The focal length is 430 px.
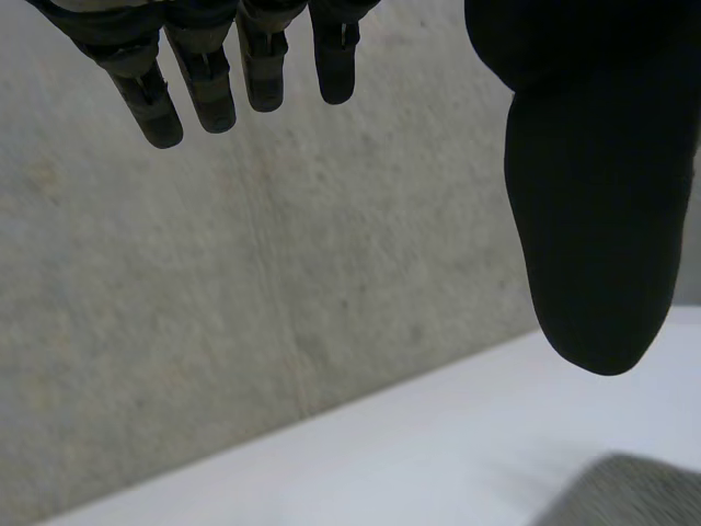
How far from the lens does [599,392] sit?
504 mm

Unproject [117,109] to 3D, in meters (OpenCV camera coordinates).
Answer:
(-0.308, -0.208, 0.563)

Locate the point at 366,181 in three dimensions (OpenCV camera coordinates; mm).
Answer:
(24, -138, 697)

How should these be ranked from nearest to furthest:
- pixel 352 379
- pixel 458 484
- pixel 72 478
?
1. pixel 458 484
2. pixel 72 478
3. pixel 352 379

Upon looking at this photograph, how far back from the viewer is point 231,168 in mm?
617

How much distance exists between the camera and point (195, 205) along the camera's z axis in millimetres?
594

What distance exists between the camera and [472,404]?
1.813ft

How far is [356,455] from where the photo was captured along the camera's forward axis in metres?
0.49

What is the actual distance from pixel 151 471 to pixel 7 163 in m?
0.42

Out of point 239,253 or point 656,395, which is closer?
point 656,395

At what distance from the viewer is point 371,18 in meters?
0.72

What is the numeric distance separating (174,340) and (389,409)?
1.014 feet

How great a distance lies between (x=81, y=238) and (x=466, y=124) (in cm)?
64.1

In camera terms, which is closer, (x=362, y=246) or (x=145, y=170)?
(x=145, y=170)

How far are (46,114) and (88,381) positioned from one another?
1.110 ft

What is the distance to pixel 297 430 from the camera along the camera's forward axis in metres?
0.60

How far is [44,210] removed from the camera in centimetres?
52.5

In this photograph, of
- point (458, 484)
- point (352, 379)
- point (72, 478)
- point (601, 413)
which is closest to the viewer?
point (458, 484)

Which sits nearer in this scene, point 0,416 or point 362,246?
point 0,416

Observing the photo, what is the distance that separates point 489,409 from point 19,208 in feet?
2.04

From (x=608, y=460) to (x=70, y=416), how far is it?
1.931 feet

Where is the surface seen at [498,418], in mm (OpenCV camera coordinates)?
(171, 176, 498)

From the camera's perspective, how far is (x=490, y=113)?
2.641 feet
